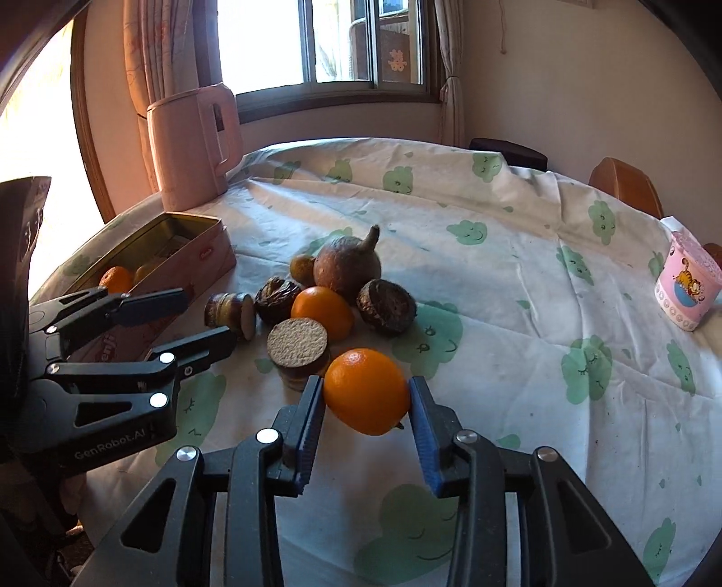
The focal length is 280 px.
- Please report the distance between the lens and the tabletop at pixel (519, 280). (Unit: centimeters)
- 21.0 centimetres
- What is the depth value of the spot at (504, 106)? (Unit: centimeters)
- 159.0 centimetres
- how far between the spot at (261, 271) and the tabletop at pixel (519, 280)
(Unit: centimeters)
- 22.6 centimetres
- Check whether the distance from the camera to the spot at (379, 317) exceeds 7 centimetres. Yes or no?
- yes
